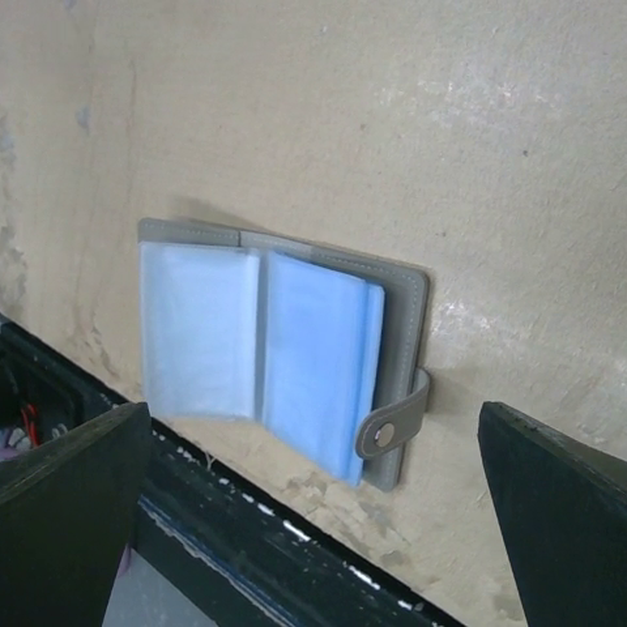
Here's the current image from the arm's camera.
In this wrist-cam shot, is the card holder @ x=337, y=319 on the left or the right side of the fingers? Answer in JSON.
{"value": "right"}
